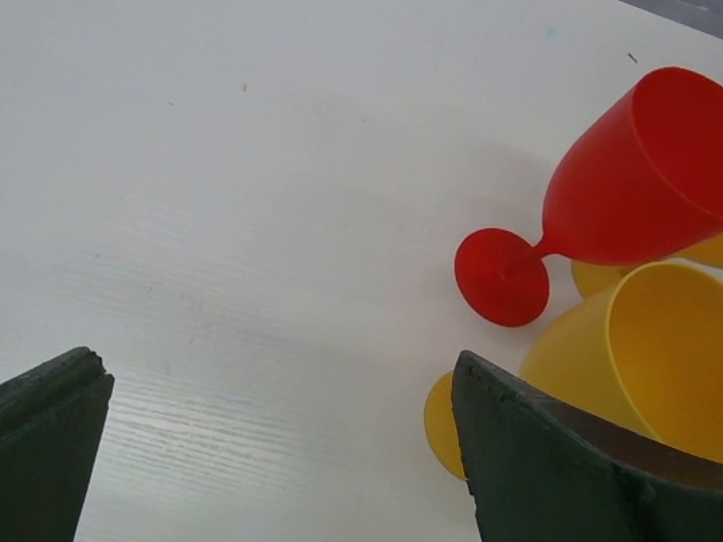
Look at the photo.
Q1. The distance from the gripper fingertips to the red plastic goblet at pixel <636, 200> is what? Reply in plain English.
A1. Distance from the fingertips to the red plastic goblet at pixel <636, 200>: 204 millimeters.

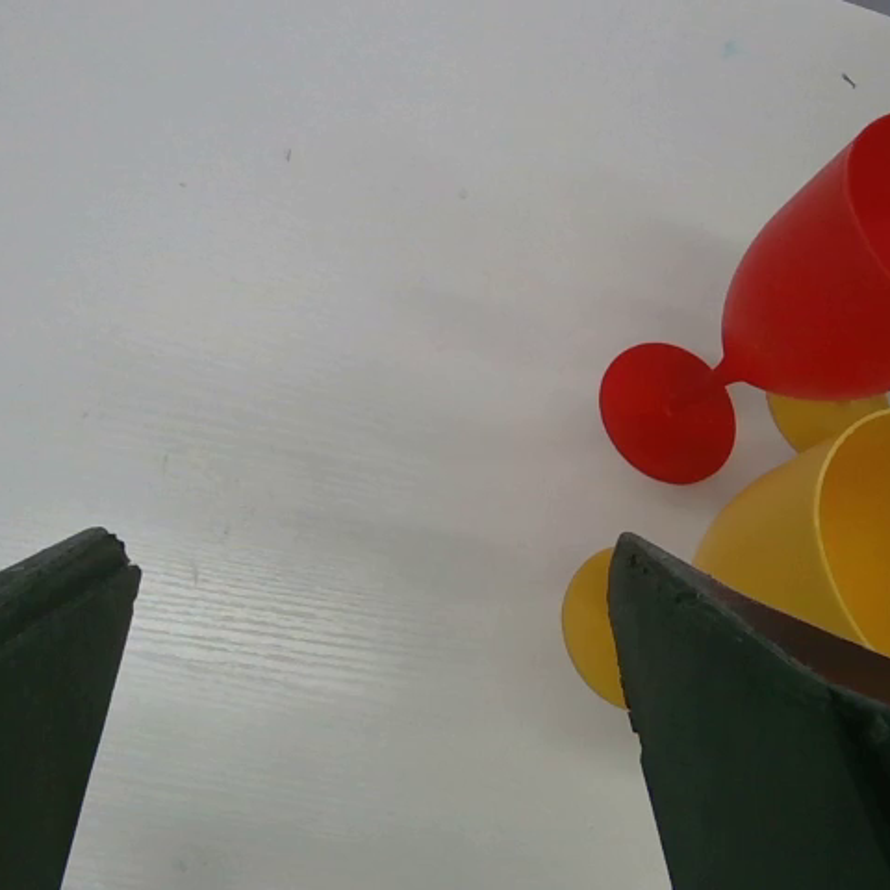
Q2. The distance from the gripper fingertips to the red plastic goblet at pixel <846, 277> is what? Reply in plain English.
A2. Distance from the fingertips to the red plastic goblet at pixel <846, 277>: 189 millimeters.

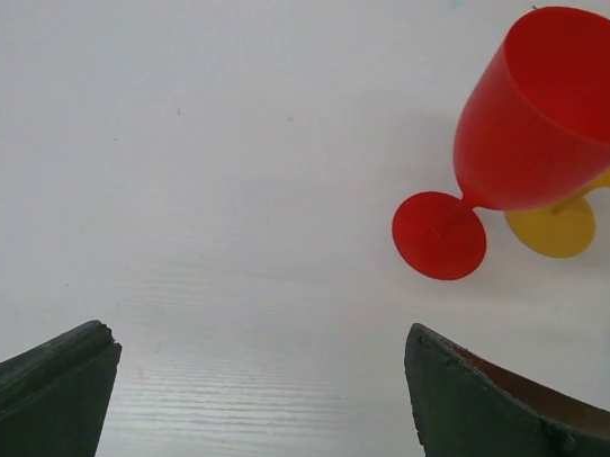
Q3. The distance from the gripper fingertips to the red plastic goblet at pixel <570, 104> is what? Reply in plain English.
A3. Distance from the fingertips to the red plastic goblet at pixel <570, 104>: 222 millimeters.

